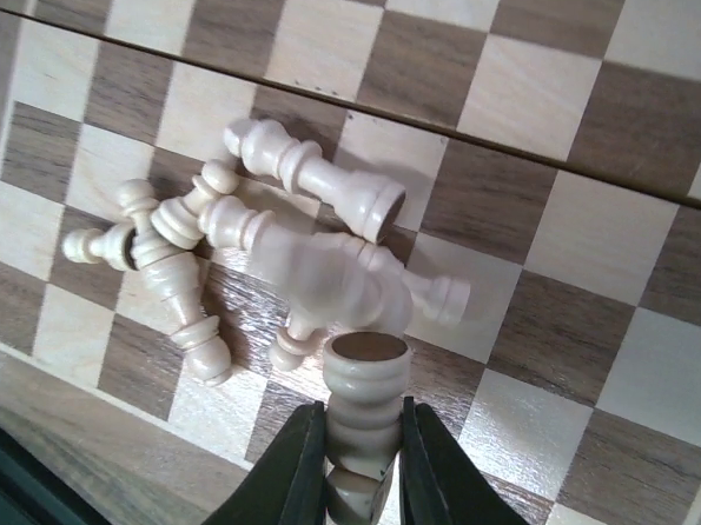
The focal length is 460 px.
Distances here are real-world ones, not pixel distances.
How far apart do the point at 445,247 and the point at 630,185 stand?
0.051 m

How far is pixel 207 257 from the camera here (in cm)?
15.1

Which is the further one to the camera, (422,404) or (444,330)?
(444,330)

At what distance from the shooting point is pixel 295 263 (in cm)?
12.1

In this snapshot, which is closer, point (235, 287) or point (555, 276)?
point (555, 276)

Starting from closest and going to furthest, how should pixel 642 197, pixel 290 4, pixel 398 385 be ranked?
pixel 398 385, pixel 642 197, pixel 290 4

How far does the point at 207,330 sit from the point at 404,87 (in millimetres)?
94

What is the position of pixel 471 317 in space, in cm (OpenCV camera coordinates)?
(3.5, 1.6, 13.1)

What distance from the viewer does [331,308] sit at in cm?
11.6

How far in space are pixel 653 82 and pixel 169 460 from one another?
7.40 inches

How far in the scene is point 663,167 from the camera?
4.59 inches

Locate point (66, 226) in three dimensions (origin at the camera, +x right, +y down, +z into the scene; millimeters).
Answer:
(-102, -13, 165)

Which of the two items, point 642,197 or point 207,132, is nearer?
point 642,197

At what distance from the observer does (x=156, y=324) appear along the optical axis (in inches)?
6.21

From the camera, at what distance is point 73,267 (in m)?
0.165

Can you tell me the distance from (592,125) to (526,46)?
0.028 m

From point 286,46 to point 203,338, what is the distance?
0.093m

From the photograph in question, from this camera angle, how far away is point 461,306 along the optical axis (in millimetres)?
125

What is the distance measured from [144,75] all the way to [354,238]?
3.66 inches

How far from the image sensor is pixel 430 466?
65 millimetres

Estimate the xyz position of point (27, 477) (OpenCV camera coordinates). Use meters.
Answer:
(-0.145, 0.097, 0.206)

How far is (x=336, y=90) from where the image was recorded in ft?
0.448

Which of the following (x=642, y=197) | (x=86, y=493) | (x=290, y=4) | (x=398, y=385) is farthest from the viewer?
(x=86, y=493)
